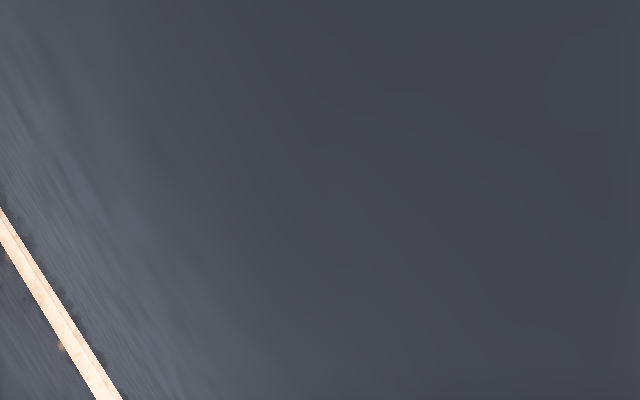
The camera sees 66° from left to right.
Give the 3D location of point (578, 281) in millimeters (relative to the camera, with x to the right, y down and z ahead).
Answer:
(40, 13, 75)

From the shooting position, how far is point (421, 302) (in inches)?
4.31

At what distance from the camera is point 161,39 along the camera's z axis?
0.15 m

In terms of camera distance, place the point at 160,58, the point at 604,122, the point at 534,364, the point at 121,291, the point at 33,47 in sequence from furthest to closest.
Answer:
the point at 121,291 → the point at 33,47 → the point at 160,58 → the point at 534,364 → the point at 604,122

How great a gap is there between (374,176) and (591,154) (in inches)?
1.73

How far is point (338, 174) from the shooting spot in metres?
0.11

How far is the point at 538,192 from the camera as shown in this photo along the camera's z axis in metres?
0.07

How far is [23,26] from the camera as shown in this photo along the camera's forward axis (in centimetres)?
27.7

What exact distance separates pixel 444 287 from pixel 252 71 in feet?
0.22

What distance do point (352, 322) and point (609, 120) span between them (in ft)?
0.31

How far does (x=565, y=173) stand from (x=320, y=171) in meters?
0.06

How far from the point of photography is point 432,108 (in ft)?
0.27

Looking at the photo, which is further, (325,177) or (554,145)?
(325,177)

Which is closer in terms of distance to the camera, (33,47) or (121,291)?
(33,47)

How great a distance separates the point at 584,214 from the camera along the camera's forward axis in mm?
69

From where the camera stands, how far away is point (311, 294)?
0.499ft

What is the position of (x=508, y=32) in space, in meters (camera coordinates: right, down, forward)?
(0.025, -0.022, 0.065)

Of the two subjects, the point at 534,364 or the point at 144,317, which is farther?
the point at 144,317

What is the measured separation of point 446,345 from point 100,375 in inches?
112.64

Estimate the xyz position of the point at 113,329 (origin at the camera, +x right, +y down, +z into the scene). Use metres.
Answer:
(-0.344, 0.216, 0.816)

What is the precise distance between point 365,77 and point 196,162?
9.9 centimetres

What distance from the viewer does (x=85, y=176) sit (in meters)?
0.35

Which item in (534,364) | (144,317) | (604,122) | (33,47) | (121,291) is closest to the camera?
(604,122)
